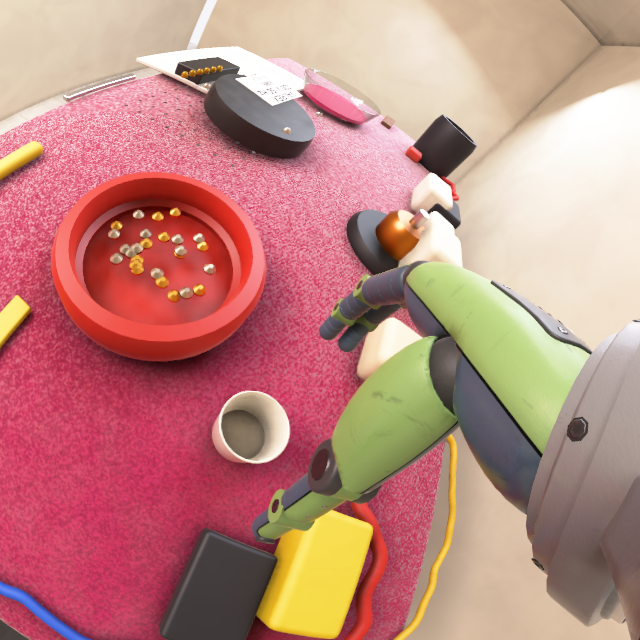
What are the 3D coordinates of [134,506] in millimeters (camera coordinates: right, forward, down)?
(-178, 229, 179)

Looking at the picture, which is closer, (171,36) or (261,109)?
(261,109)

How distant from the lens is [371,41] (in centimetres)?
180.8

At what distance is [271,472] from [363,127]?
3.858ft

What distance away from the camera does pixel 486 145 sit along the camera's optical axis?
2.137 meters

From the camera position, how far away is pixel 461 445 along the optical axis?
3.180 feet

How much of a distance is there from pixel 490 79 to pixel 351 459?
9.404ft

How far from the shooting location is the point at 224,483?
0.945 feet

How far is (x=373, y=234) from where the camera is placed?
606mm

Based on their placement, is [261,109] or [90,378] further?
[261,109]

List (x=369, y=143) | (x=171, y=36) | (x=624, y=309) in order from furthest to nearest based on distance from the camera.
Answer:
(x=171, y=36) → (x=369, y=143) → (x=624, y=309)

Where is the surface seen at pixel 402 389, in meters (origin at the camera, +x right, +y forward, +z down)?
(0.022, 0.079, 0.018)

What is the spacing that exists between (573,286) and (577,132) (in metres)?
1.133

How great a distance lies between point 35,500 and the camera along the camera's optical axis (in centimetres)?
17.5

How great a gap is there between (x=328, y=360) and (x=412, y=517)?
0.261 metres

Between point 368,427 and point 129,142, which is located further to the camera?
point 129,142

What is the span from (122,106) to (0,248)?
1.399 feet

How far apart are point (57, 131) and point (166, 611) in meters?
0.725

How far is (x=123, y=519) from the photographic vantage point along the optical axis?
217 millimetres

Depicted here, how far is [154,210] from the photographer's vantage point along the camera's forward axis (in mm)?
394

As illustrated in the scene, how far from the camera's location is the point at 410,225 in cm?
58.1

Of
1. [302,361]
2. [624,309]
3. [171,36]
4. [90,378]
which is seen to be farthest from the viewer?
[171,36]

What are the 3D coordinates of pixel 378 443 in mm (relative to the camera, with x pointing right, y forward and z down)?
(16, 83, 35)
